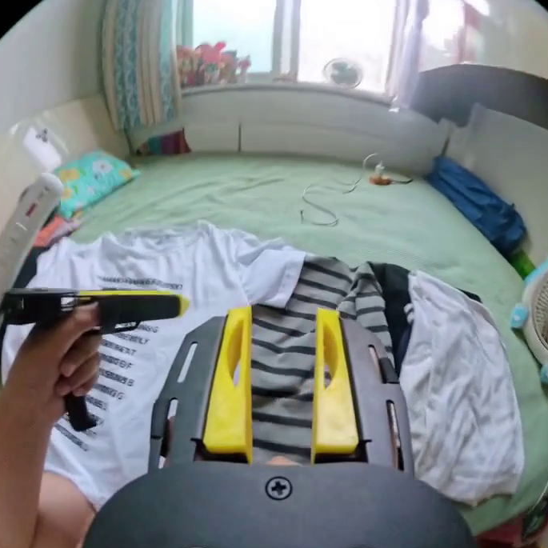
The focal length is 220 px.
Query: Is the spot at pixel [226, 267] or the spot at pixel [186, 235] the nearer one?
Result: spot at pixel [226, 267]
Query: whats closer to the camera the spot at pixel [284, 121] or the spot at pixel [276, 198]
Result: spot at pixel [276, 198]
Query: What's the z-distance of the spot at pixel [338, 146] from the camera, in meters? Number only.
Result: 1.169
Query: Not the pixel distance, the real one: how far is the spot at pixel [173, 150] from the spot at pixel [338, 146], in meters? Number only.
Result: 0.994
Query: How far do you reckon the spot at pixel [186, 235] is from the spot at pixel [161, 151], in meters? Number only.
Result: 1.163
